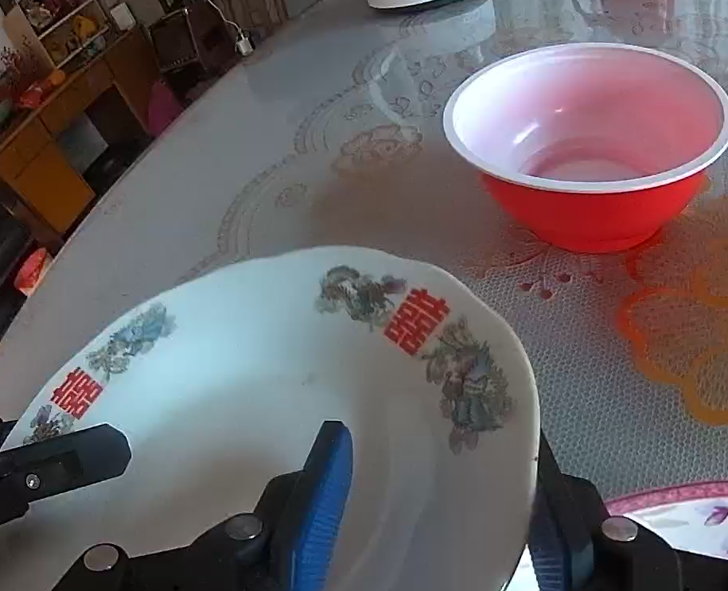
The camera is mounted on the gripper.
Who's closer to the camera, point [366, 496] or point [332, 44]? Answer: Point [366, 496].
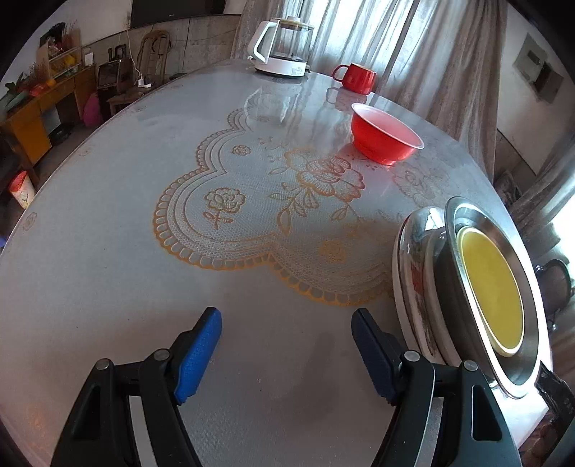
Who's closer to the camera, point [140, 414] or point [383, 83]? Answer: Point [140, 414].
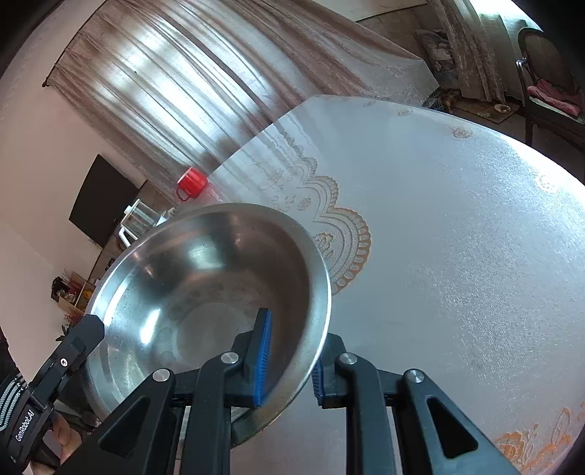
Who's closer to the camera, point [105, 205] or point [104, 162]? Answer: Point [104, 162].
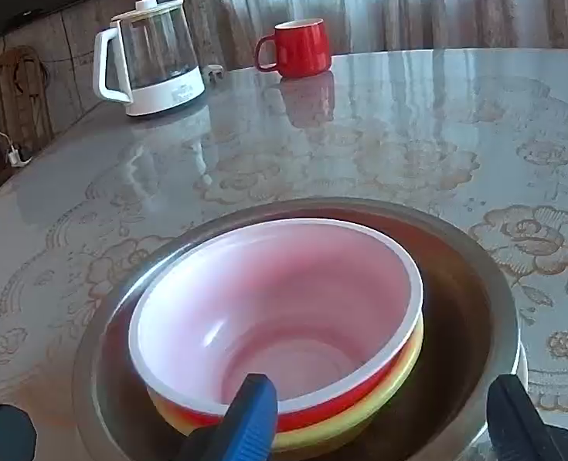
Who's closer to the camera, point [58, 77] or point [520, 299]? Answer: Point [520, 299].
